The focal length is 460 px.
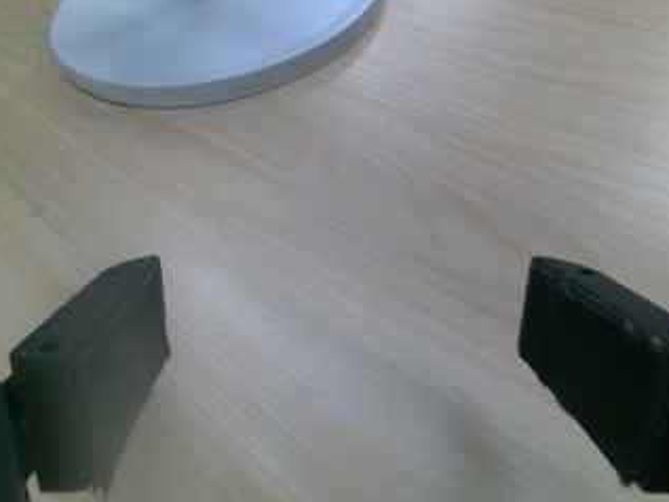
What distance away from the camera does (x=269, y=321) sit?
0.156 m

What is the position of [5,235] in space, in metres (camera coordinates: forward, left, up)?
(0.188, 0.143, 0.007)

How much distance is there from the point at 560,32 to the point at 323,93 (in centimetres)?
12.5

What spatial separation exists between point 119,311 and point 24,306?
0.122 m

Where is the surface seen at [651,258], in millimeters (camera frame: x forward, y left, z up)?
(161, -106, -2)

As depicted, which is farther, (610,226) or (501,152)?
(501,152)

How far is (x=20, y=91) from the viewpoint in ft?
0.828

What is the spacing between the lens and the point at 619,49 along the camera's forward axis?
8.97 inches

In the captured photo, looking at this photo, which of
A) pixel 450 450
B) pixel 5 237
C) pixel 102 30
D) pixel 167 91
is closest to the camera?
pixel 450 450

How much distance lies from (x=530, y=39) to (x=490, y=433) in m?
0.199

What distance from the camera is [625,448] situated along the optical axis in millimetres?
73

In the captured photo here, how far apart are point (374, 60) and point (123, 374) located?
20.9cm

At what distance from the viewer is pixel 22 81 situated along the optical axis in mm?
259

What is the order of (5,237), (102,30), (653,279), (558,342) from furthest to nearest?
(102,30)
(5,237)
(653,279)
(558,342)

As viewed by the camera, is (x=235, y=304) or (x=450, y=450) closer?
(x=450, y=450)

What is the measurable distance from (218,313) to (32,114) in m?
0.176

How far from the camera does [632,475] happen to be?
72 mm

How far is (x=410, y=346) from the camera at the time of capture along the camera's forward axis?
14.8cm

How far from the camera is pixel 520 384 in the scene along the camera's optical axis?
0.139m

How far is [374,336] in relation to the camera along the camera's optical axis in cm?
15.1

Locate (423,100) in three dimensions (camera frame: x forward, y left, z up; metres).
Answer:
(0.217, -0.041, 0.070)

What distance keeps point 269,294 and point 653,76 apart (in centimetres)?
19.8

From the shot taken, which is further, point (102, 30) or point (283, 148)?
point (102, 30)
